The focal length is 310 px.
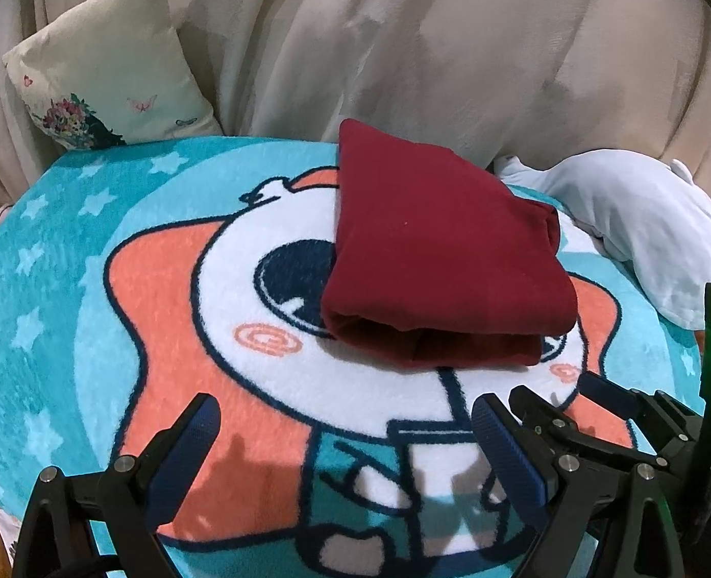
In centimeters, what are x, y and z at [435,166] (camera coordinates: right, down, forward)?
(7.1, -10.9, 25.8)

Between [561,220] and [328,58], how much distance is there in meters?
0.377

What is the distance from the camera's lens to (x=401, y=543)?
0.145m

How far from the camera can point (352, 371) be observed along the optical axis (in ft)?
0.691

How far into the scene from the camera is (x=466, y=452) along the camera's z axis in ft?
0.608

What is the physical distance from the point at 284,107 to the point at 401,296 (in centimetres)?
36.6

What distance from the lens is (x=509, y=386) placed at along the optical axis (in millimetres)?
217

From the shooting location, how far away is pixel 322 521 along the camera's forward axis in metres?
0.150

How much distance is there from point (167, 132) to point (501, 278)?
453 millimetres

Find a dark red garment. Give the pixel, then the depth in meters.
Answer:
(442, 253), 0.178 meters

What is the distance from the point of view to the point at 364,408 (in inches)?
7.75

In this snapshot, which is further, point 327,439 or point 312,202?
point 312,202

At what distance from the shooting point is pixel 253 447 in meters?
0.170

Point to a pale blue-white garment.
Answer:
(648, 228)

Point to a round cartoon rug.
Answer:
[93,319]

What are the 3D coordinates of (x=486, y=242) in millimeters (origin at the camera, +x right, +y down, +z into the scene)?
(85, -31, 190)

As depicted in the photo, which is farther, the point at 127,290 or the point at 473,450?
the point at 127,290

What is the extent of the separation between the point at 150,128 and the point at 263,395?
39.7cm

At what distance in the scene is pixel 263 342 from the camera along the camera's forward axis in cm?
21.1

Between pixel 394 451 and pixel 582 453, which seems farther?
pixel 394 451

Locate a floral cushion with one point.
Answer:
(101, 69)
